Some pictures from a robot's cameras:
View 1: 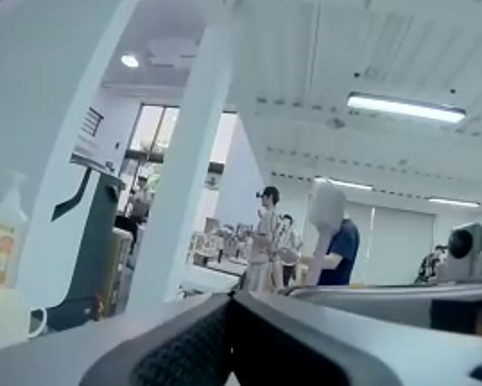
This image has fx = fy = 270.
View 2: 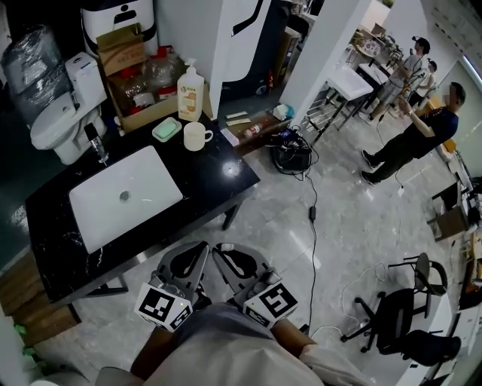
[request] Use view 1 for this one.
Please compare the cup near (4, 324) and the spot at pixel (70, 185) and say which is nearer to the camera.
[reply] the cup near (4, 324)
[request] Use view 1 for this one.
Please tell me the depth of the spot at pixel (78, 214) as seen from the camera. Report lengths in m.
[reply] around 1.3 m
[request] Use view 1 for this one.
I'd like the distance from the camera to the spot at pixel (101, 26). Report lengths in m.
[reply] around 0.9 m
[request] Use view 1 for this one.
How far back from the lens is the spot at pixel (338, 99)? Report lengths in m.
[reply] around 2.9 m
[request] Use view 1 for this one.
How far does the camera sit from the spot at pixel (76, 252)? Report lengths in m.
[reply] around 1.3 m
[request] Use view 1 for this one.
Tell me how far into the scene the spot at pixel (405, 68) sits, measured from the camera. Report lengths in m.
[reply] around 2.1 m
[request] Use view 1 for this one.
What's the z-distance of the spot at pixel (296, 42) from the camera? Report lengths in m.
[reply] around 2.2 m
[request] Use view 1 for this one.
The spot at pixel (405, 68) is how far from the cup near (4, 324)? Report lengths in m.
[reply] around 3.0 m
